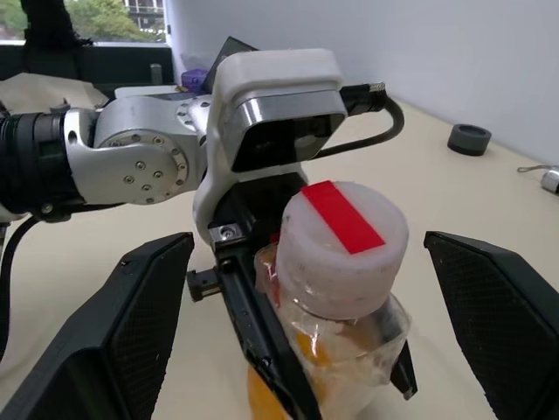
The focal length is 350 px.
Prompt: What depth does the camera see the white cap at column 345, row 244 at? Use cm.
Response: 10.5 cm.

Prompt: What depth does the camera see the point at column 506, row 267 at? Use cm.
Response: 7.3 cm.

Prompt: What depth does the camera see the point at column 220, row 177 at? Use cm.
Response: 15.8 cm.

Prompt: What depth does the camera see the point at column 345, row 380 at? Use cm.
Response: 11.9 cm.

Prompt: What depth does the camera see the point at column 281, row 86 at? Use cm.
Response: 11.9 cm.

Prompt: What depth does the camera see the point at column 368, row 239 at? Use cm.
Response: 10.7 cm.

